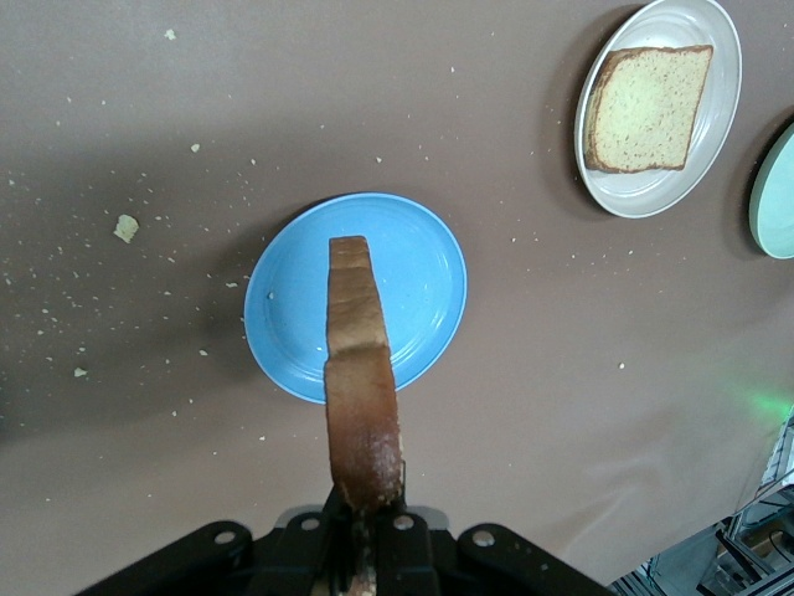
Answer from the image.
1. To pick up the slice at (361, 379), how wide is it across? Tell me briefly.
Roughly 18 mm.
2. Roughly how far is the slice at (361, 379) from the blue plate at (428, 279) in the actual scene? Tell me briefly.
My estimate is 328 mm.
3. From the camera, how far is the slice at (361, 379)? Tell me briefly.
Its depth is about 122 mm.
